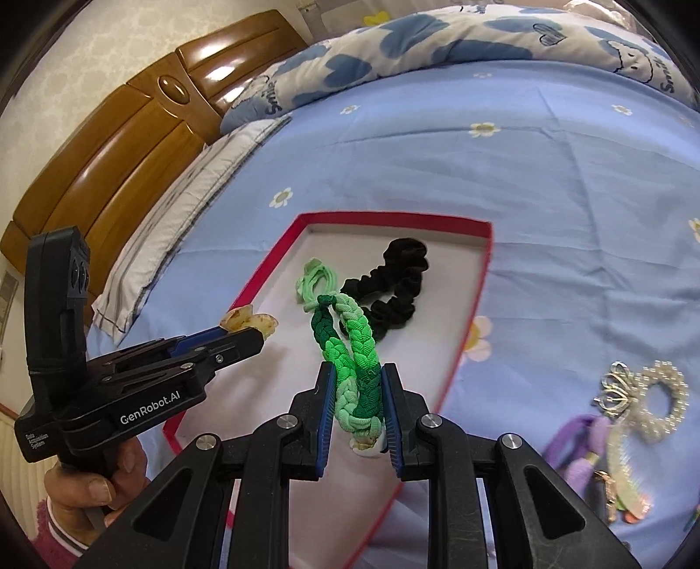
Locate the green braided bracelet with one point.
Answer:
[350,350]

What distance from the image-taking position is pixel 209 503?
0.144 ft

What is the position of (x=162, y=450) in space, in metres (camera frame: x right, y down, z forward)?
(-0.226, 0.175, 0.218)

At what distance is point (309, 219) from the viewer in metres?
0.300

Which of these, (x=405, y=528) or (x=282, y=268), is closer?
(x=405, y=528)

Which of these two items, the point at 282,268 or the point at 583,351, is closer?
the point at 583,351

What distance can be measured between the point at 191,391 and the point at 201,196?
1.968 ft

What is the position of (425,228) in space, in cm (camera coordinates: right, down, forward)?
(6.1, -6.4, 22.8)

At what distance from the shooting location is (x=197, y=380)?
0.106 meters

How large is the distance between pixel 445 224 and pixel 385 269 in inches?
2.57

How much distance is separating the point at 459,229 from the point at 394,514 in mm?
216

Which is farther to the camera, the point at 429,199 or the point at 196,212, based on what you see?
the point at 196,212

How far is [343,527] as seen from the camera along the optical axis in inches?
5.09

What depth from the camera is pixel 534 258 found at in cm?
18.1

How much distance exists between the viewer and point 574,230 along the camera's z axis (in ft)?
0.565

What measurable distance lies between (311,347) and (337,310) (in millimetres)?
93

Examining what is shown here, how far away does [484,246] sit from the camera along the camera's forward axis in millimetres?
201

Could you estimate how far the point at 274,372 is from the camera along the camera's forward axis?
221 mm
